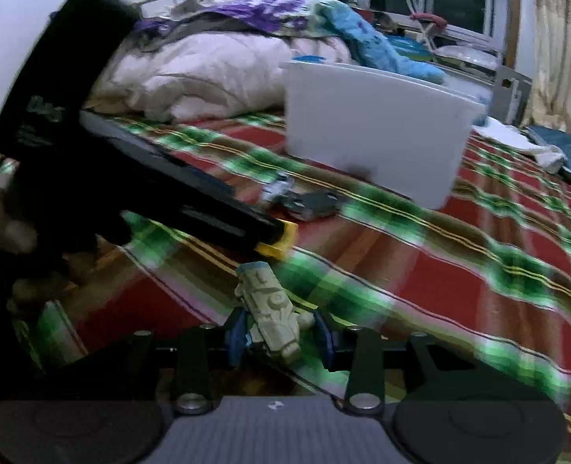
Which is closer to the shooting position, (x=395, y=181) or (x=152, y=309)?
(x=152, y=309)

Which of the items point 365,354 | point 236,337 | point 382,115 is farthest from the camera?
point 382,115

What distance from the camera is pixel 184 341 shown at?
8.2cm

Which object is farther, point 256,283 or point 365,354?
point 256,283

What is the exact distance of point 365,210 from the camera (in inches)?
11.85

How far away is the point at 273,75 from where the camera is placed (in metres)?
0.56

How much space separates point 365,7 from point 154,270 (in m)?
3.02

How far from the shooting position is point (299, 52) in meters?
0.56

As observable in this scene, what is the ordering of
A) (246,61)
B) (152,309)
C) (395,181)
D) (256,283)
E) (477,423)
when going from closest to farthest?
(477,423)
(256,283)
(152,309)
(395,181)
(246,61)

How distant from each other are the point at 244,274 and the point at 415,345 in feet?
0.32

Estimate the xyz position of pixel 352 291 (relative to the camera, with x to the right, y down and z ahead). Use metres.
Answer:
(0.048, 0.042, 0.203)

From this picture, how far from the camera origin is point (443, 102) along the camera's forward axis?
25.3 cm

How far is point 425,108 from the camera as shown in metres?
0.27

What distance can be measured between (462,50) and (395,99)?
2226mm

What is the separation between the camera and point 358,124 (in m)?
0.33

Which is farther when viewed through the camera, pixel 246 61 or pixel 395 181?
pixel 246 61

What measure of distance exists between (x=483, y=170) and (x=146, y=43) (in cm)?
82.2

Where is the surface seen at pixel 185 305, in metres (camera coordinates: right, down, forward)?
(-0.068, 0.050, 0.191)

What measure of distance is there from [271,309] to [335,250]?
12.1 cm

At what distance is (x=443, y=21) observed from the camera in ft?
5.66

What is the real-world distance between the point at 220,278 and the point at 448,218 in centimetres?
25.8

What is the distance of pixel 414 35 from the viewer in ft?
6.51

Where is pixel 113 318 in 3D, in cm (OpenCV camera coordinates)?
(-11.9, 5.9, 17.4)
